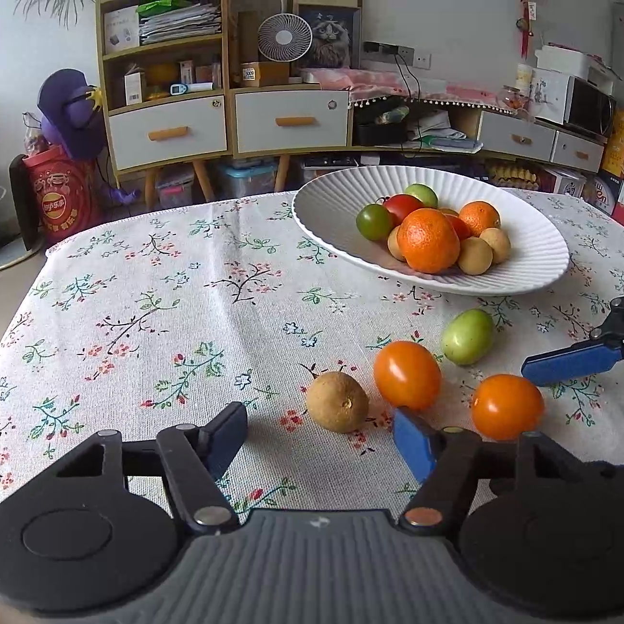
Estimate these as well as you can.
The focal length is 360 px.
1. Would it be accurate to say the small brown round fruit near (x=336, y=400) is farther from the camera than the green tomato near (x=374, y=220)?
no
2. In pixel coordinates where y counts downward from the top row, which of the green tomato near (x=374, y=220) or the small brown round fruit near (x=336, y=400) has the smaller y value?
the green tomato
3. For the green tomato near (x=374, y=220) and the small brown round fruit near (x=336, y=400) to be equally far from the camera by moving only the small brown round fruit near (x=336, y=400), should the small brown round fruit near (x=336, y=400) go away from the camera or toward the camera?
away from the camera
